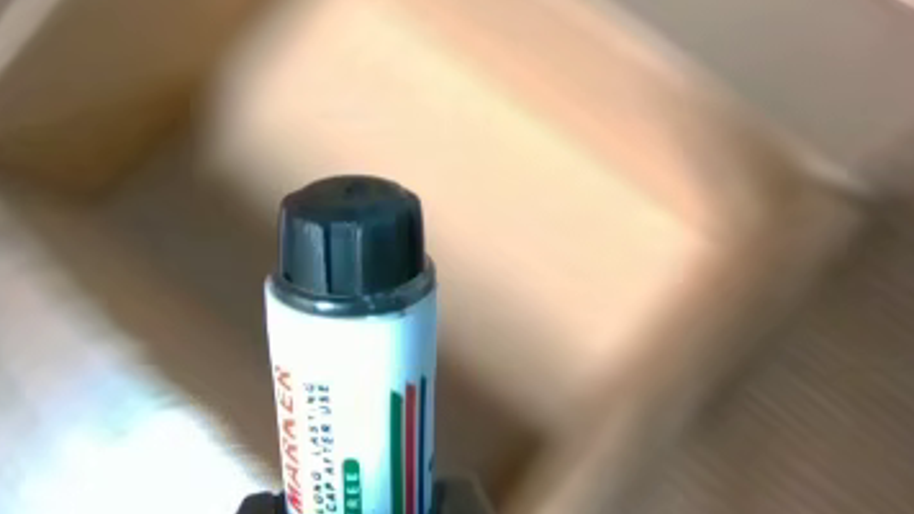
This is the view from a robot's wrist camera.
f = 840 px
| distance camera to the black cap | 7 cm |
